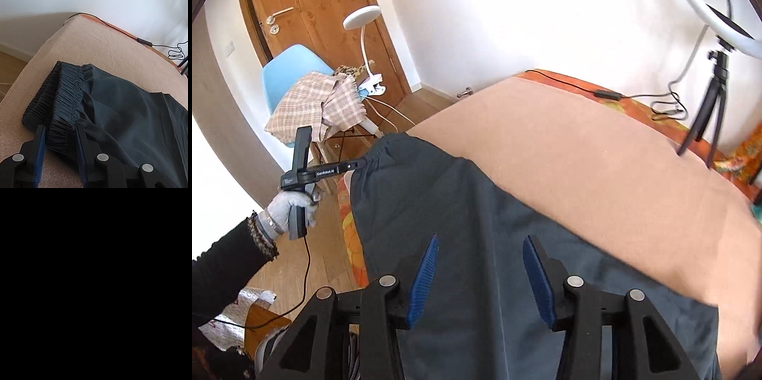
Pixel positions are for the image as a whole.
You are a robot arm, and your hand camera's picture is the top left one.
far object the point at (114, 187) vs the point at (177, 114) ... the point at (177, 114)
point-to-point distance the table at (87, 47)–the gathered elastic waistband at (65, 103) ... 18.6 centimetres
depth offset the table at (87, 47) relative to the point at (29, 107) ... 15.4 centimetres
the point at (109, 53) vs the point at (67, 125) farther ... the point at (109, 53)
viewer distance to the gathered elastic waistband at (65, 103) ... 13.8 centimetres
farther from camera (the point at (49, 174) vs the point at (1, 92)) ... the point at (1, 92)
distance from the point at (29, 107) to the point at (109, 53) ... 22.5 centimetres
estimated 3D distance, the point at (1, 92) to the point at (49, 174) ... 49.4 centimetres
